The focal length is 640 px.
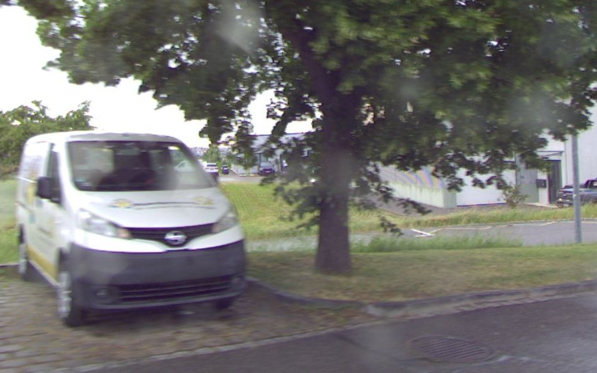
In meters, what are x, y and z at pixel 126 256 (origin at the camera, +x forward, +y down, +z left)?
(5.39, 0.57, 1.47)

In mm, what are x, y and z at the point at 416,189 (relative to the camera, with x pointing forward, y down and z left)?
(43884, 150, -7894)

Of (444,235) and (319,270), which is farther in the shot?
(444,235)

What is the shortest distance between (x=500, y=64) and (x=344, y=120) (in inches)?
77.3

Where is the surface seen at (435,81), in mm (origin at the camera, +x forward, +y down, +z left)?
(6007, -936, -1262)

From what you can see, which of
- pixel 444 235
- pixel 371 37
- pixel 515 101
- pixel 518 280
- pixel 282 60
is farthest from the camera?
pixel 444 235

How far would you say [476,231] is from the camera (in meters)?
12.8

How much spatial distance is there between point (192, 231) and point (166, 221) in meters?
0.26

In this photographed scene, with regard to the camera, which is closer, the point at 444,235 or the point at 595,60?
the point at 595,60

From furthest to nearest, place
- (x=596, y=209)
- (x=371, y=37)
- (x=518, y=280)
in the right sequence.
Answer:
1. (x=596, y=209)
2. (x=518, y=280)
3. (x=371, y=37)

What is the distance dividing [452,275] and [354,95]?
2.54 metres

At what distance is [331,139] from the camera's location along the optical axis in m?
8.00

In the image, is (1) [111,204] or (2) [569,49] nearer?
(1) [111,204]

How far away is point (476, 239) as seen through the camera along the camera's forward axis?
12.7 meters

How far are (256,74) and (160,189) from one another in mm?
4382

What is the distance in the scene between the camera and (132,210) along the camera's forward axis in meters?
5.56

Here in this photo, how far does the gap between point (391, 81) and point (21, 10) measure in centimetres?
372

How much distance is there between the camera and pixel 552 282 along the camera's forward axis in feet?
25.3

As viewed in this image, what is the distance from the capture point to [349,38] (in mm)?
5350

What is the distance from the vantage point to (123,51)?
6484 millimetres

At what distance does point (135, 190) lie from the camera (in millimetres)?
5923

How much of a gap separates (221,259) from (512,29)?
12.7 feet

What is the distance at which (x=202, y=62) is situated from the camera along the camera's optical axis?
5881 millimetres
